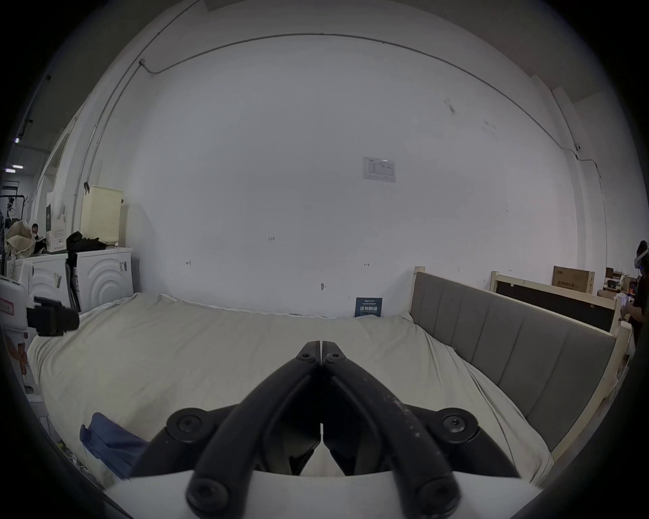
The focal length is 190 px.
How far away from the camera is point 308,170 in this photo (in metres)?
1.15

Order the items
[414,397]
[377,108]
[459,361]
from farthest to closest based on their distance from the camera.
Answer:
[377,108], [459,361], [414,397]

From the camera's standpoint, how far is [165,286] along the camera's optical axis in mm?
1182

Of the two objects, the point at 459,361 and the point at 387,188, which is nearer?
the point at 459,361

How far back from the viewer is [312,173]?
1.15 meters

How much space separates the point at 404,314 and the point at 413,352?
483 mm

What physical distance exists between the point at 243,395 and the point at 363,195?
3.905 ft

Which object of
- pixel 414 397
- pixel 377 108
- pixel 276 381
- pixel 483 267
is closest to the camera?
pixel 276 381

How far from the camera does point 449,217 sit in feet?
3.90

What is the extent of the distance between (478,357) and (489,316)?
15.3 centimetres

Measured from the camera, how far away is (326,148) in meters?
1.14

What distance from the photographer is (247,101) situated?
42.54 inches

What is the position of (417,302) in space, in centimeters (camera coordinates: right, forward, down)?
(55.2, 104.0, 25.1)

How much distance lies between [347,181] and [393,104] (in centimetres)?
81.5

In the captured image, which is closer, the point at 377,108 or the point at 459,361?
the point at 459,361

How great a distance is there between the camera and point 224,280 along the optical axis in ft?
3.90

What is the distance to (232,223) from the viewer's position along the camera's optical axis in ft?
3.81

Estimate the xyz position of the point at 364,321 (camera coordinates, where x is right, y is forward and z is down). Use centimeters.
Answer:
(23.4, 109.0, 36.5)

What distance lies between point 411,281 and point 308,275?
0.69 m

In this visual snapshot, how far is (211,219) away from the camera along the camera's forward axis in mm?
1156

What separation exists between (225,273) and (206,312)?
30.9cm

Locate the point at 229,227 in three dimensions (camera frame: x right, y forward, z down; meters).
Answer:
(-0.633, 1.164, -0.216)

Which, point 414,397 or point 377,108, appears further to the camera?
point 377,108
